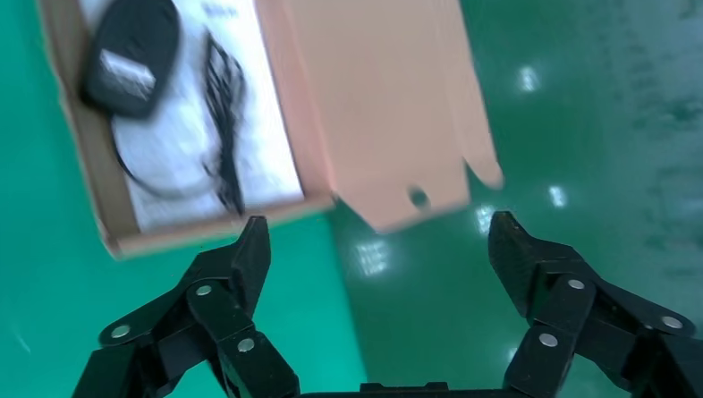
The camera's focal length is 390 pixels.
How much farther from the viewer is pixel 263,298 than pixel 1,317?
10.8 cm
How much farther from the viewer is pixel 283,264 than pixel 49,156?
9.4 cm
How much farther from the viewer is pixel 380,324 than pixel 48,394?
17.7 cm
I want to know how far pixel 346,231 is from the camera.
42.1 cm
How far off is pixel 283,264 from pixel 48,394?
19.1 cm
